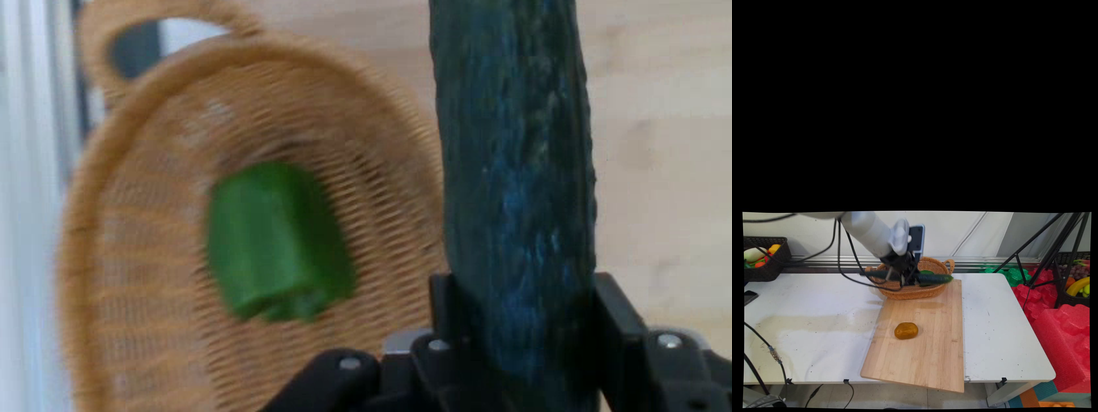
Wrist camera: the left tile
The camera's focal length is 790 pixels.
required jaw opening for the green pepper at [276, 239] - 7.2 centimetres
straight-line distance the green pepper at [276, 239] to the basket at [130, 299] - 14.4 centimetres
